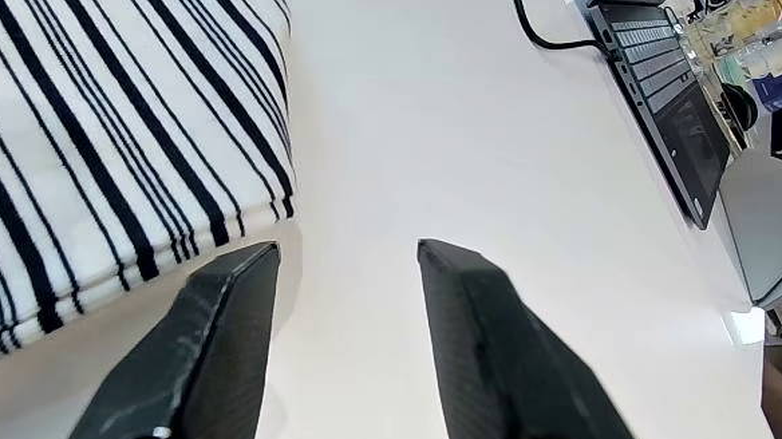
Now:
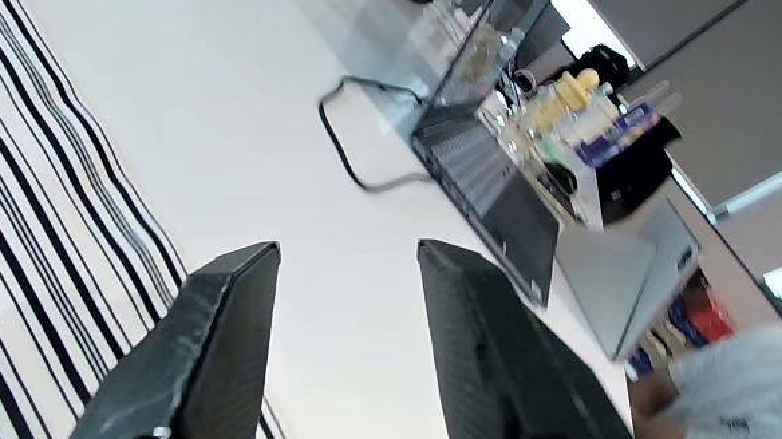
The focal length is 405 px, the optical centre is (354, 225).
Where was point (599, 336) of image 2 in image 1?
[746, 276]
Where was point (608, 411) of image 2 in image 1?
on the gripper
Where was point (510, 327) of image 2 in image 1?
on the gripper
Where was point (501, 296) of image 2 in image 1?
on the gripper
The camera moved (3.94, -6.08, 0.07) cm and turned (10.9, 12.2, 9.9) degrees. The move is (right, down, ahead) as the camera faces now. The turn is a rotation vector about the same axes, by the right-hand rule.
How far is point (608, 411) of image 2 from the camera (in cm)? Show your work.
Same point in image 1: it moves with the camera, so can't triangulate
Estimated depth ≈ 5.4 cm
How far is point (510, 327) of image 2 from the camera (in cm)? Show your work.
Same point in image 1: it moves with the camera, so can't triangulate
Estimated depth ≈ 6.3 cm
